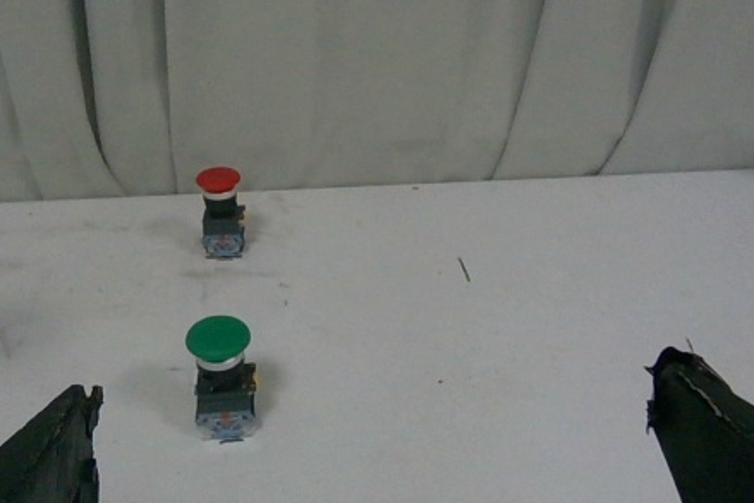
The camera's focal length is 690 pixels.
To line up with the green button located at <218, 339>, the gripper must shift left.
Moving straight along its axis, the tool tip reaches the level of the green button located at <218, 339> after 24.9 centimeters.
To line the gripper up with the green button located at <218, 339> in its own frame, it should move 5.3 centimeters left and 19.1 centimeters down.
